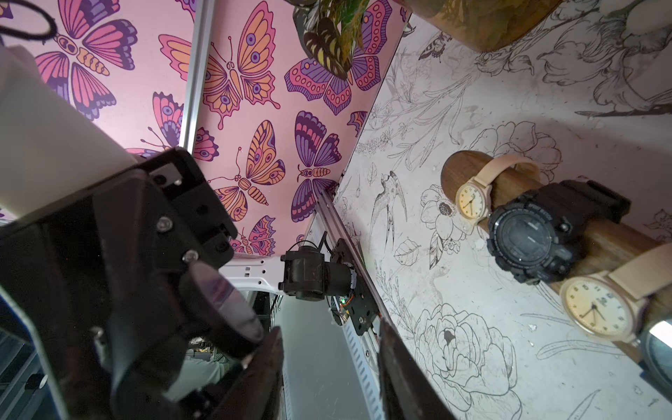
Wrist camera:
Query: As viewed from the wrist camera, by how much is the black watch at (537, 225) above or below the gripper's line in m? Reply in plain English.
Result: It's 0.010 m up.
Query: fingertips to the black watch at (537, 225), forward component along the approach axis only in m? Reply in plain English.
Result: Estimated 0.069 m.
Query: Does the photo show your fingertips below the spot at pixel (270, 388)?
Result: No.
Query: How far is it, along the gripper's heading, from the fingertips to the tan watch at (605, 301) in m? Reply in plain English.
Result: Still 0.031 m.
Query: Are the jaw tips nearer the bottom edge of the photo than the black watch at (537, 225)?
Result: Yes.
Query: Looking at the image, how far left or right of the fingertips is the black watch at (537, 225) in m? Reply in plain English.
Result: For the black watch at (537, 225): 0.132 m to the right.
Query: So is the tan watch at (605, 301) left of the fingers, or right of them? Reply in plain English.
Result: Looks like right.
